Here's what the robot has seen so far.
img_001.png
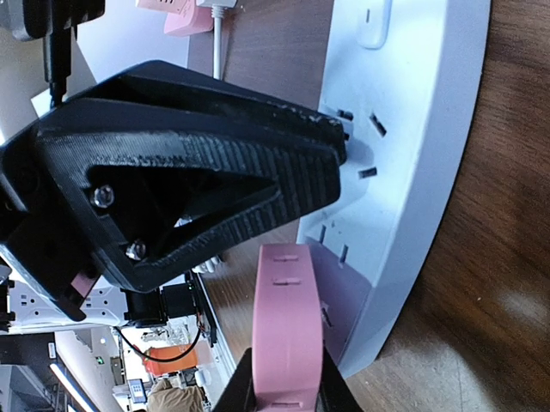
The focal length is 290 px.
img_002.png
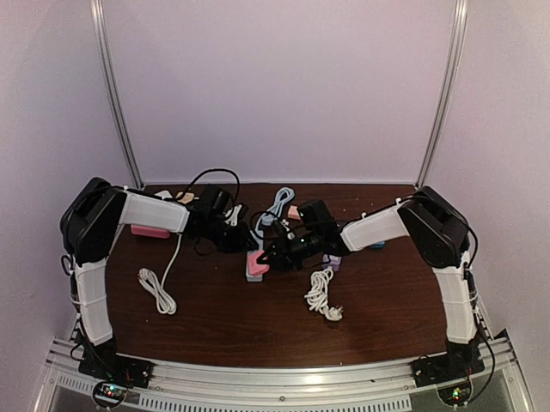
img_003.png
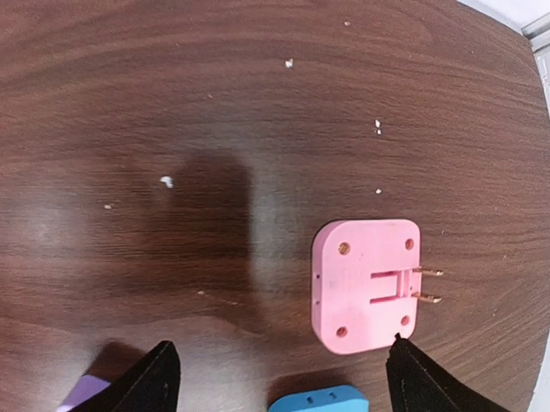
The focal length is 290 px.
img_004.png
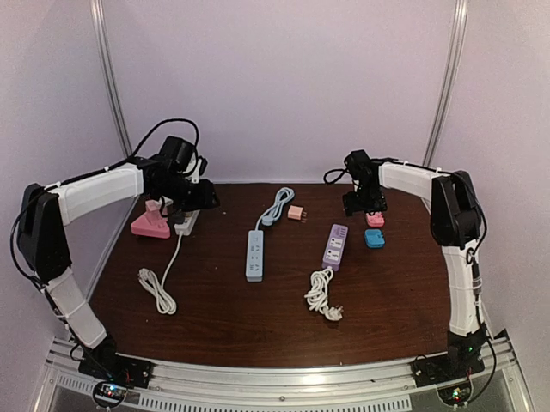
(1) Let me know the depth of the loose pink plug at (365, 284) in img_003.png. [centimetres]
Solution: Approximately 12.8 cm
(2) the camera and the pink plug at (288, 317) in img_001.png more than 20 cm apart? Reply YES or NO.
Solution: NO
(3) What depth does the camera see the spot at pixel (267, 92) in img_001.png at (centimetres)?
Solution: Approximately 18.8 cm
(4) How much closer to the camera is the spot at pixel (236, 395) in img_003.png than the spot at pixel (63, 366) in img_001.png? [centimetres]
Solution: 312.5 cm
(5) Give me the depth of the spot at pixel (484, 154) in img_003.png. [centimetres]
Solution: Approximately 16.8 cm
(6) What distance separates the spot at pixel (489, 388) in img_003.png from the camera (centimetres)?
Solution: Approximately 16.6 cm
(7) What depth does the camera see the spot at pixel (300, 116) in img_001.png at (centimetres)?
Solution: Approximately 7.6 cm
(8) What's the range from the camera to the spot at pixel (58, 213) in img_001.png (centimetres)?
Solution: Approximately 7.1 cm
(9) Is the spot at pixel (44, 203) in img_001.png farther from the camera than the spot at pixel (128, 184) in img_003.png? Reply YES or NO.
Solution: NO
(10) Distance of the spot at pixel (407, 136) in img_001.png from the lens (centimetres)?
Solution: Approximately 6.2 cm
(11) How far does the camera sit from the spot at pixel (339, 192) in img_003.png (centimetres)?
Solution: Approximately 14.4 cm
